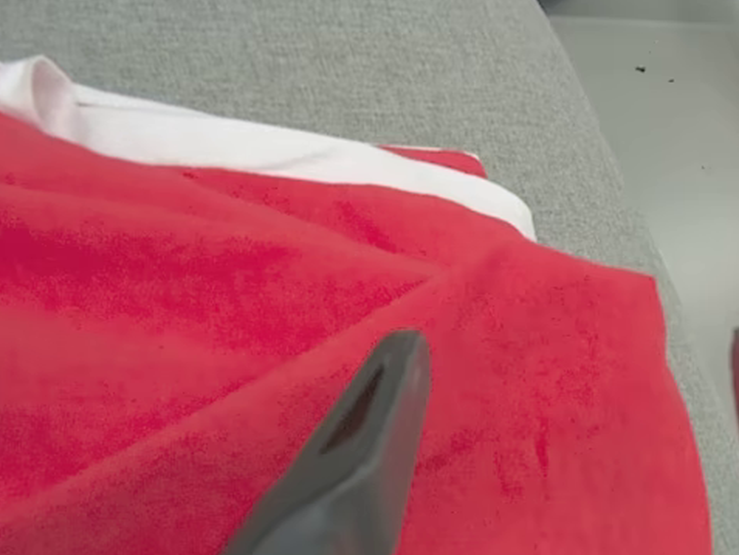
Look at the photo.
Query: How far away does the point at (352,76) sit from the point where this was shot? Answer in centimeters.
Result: 25.7 centimeters
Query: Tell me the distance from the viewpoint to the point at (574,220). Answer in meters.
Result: 0.244 meters
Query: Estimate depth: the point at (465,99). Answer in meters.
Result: 0.265 meters
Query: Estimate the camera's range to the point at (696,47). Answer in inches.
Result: 36.2 inches
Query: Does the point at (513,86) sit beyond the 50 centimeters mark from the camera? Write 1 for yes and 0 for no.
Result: 0
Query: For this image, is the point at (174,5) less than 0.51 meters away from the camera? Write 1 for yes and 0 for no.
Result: 1
